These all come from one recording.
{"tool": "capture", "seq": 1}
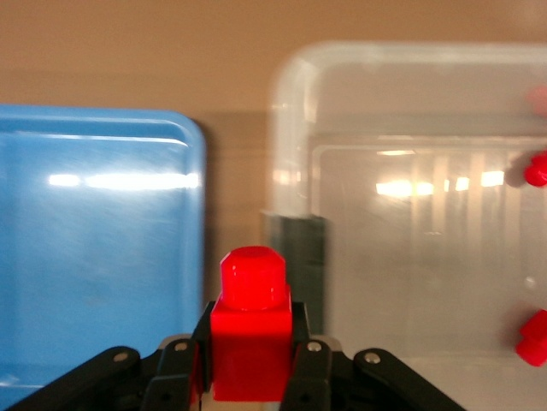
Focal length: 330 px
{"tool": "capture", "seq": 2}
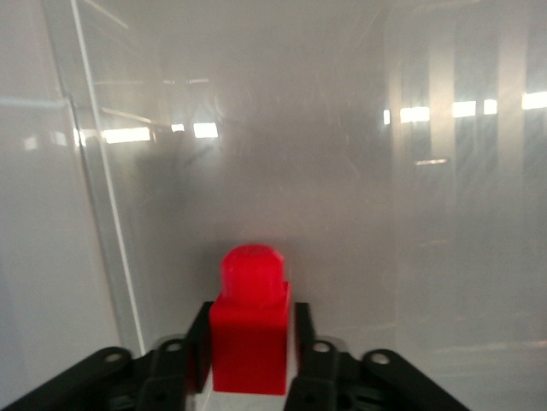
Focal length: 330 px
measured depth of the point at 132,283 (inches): 7
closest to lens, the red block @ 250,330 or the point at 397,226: red block @ 250,330
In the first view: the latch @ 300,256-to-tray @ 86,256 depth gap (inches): 7
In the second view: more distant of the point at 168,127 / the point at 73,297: point at 73,297
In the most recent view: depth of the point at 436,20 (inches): 5
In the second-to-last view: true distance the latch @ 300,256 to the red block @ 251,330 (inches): 3
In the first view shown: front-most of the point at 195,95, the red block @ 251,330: red block @ 251,330
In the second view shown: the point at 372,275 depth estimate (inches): 6
